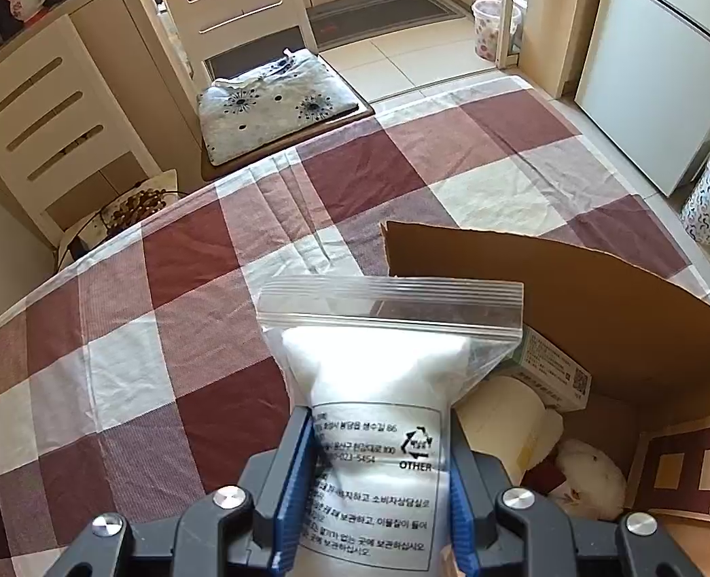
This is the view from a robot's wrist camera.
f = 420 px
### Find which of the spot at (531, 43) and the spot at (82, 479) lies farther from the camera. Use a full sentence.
Ranking the spot at (531, 43) and the spot at (82, 479) by depth, the farther comes out as the spot at (531, 43).

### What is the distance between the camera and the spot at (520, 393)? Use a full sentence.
The spot at (520, 393) appears at a camera distance of 233 mm.

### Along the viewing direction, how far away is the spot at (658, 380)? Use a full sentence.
The distance from the camera to the spot at (658, 380) is 235 mm.

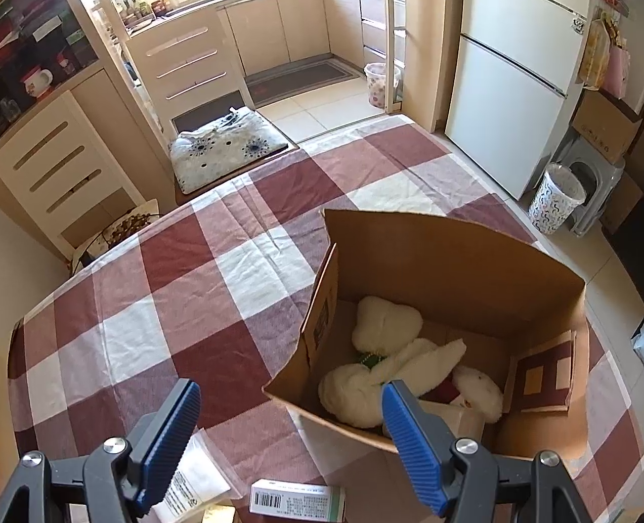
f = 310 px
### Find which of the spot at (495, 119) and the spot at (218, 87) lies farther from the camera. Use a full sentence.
Ranking the spot at (495, 119) and the spot at (218, 87) by depth, the farther comes out as the spot at (495, 119).

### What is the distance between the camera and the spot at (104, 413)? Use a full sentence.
The spot at (104, 413) appears at a camera distance of 299 mm.

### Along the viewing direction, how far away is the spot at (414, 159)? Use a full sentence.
The distance from the camera to the spot at (414, 159) is 484 mm.

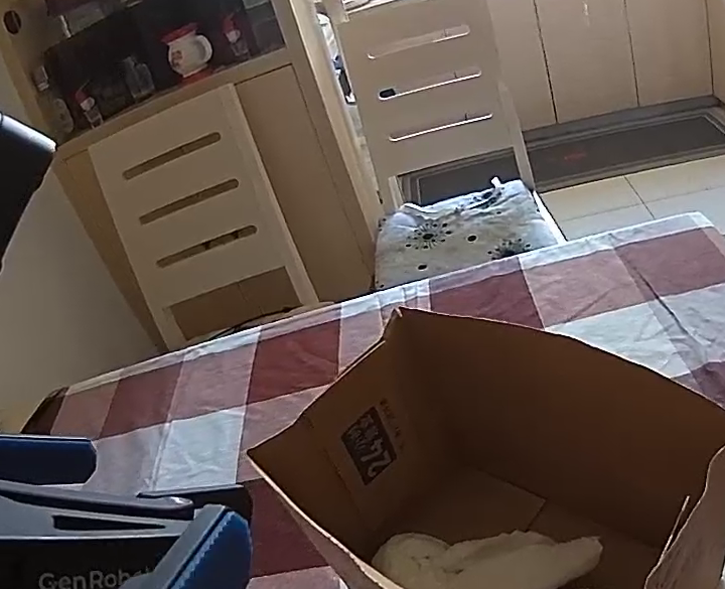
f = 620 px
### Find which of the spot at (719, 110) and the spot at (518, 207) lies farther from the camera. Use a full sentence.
Ranking the spot at (719, 110) and the spot at (518, 207) by depth, the farther comes out as the spot at (719, 110).

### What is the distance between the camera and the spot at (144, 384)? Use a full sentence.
The spot at (144, 384) appears at a camera distance of 733 mm.

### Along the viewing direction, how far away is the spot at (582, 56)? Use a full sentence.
The distance from the camera to the spot at (582, 56) is 2336 mm.

